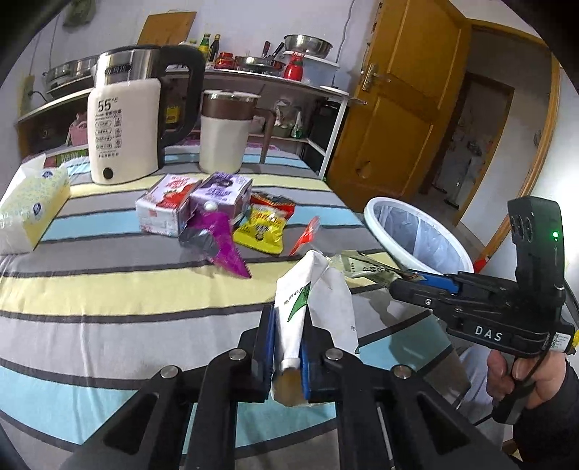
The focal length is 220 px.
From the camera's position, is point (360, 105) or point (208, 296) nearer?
point (208, 296)

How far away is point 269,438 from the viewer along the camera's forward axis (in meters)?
0.098

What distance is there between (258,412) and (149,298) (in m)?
0.118

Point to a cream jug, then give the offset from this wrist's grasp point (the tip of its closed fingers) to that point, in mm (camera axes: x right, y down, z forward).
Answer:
[224,130], offset (-90, -214, 152)

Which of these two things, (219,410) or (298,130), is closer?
(219,410)

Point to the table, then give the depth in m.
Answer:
(109, 289), 0.141 m

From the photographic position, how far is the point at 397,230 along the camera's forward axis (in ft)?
1.531

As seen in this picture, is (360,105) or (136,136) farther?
(360,105)

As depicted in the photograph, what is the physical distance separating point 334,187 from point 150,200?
1265mm

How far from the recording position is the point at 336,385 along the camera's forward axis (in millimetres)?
63

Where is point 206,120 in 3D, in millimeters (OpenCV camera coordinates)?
(-118, -195, 272)

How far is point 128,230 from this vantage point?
0.646ft

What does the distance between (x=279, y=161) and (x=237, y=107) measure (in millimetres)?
187

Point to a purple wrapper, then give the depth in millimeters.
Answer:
(224, 242), 171 millimeters

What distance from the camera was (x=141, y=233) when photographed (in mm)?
200

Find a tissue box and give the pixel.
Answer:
(33,203)

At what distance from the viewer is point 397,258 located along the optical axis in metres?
0.281

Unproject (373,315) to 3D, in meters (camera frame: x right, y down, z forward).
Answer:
(0.081, 0.058, 0.191)

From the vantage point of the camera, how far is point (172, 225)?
19.6 centimetres

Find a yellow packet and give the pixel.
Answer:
(261, 231)

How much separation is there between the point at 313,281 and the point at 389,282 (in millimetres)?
87

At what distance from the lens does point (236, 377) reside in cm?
6.6

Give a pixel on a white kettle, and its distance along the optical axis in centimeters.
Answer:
[127,123], 21.3 centimeters
